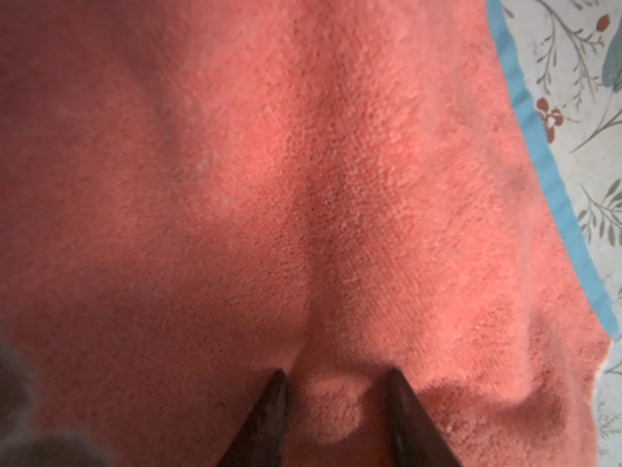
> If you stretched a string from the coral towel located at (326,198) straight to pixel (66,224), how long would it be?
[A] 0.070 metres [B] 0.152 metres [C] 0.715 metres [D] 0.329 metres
A
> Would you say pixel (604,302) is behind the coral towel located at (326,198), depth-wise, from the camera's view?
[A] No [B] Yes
B
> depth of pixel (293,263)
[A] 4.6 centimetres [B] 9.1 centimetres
B
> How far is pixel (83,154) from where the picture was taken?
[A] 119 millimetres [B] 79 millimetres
B
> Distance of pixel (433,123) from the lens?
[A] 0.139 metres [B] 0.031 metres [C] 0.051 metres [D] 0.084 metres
D
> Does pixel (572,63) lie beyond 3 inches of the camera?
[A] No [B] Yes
B
